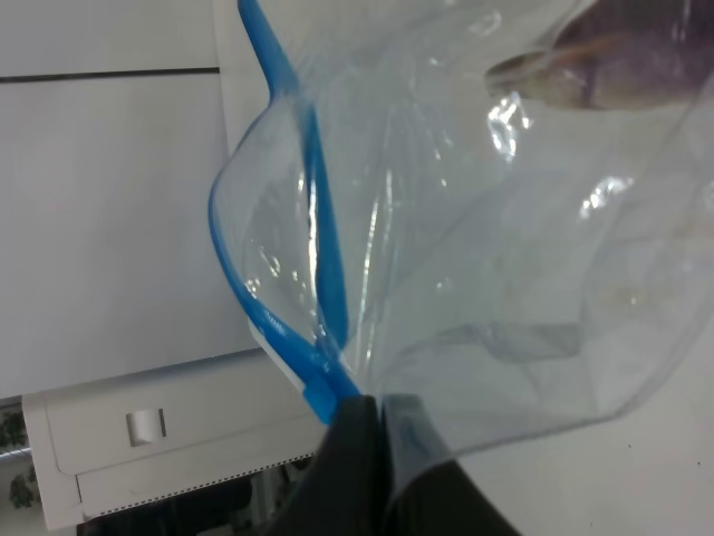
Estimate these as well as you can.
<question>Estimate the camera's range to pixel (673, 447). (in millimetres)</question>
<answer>260 mm</answer>
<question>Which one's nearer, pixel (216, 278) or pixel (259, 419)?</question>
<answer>pixel (216, 278)</answer>
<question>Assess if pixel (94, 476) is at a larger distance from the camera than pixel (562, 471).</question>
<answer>yes</answer>
